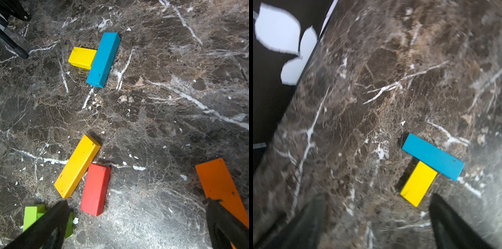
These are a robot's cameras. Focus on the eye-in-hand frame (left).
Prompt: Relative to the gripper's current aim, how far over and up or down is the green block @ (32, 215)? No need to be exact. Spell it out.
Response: Left six inches, then down five inches.

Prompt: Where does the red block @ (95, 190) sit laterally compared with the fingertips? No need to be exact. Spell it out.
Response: Left two inches.

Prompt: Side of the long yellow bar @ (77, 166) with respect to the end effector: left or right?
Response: Left.

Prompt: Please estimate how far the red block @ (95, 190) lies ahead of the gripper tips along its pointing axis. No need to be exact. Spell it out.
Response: Three inches.

